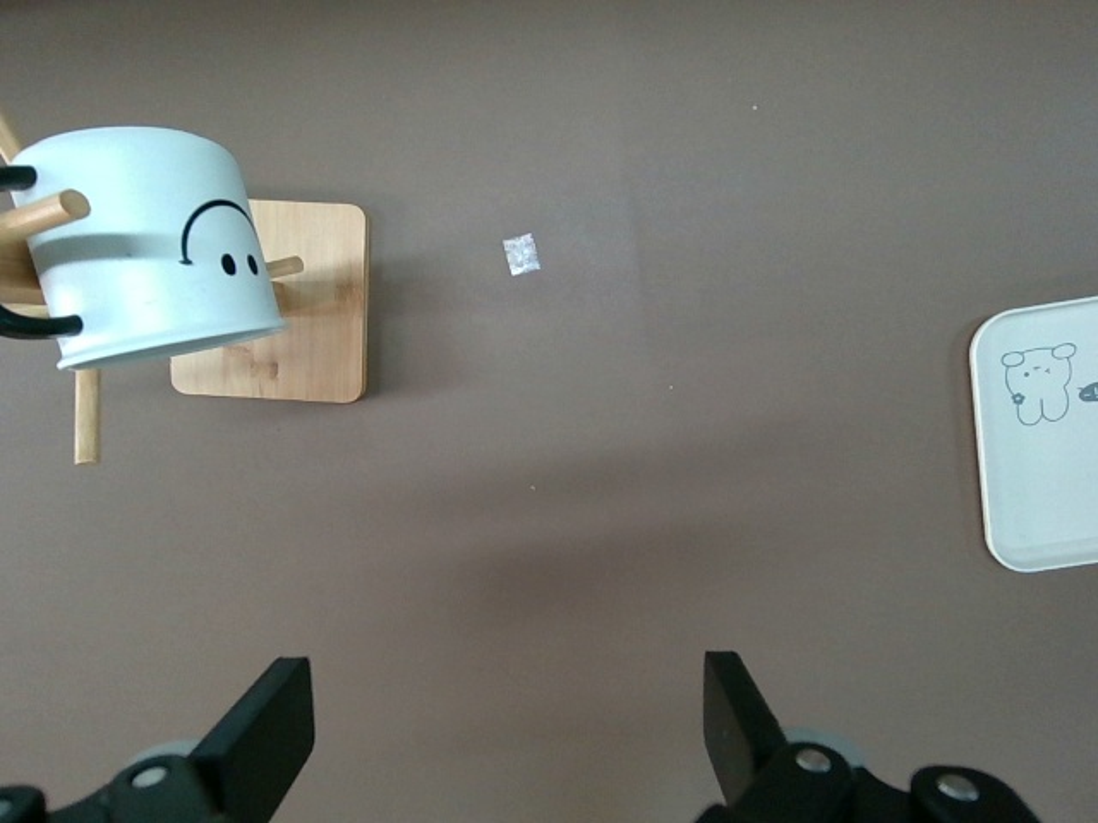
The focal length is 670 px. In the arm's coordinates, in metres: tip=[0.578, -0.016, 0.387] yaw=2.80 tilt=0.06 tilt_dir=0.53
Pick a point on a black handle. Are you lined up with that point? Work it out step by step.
Black handle: at (24, 330)
Going straight down, the gripper lands at: (560, 429)
Offset right in the image ~ -0.191 m
Offset up in the image ~ 0.088 m
Image right, in the arm's axes = (cos(yaw), sin(yaw)) = (cos(2.80), sin(2.80)) = (-0.942, 0.335)
Image up, in the arm's axes = (-sin(yaw), cos(yaw)) = (-0.335, -0.942)
Move = offset right * image right + offset up * image up = -0.191 * (-0.942, 0.335) + 0.088 * (-0.335, -0.942) = (0.150, -0.147) m
Goal = tip + move = (0.578, -0.016) + (0.150, -0.147) = (0.728, -0.163) m
Length of the move = sqrt(0.150**2 + (-0.147)**2) = 0.210 m
Lined up (within 0.02 m)? 0.210 >= 0.02, so no
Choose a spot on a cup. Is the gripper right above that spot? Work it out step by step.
Cup: at (158, 275)
Going straight down, the gripper lands at: (560, 429)
Offset right in the image ~ -0.151 m
Offset up in the image ~ 0.109 m
Image right, in the arm's axes = (cos(yaw), sin(yaw)) = (cos(2.80), sin(2.80)) = (-0.942, 0.335)
Image up, in the arm's axes = (-sin(yaw), cos(yaw)) = (-0.335, -0.942)
Move = offset right * image right + offset up * image up = -0.151 * (-0.942, 0.335) + 0.109 * (-0.335, -0.942) = (0.106, -0.153) m
Goal = tip + move = (0.578, -0.016) + (0.106, -0.153) = (0.684, -0.169) m
Length of the move = sqrt(0.106**2 + (-0.153)**2) = 0.186 m
Lined up (within 0.02 m)? 0.186 >= 0.02, so no
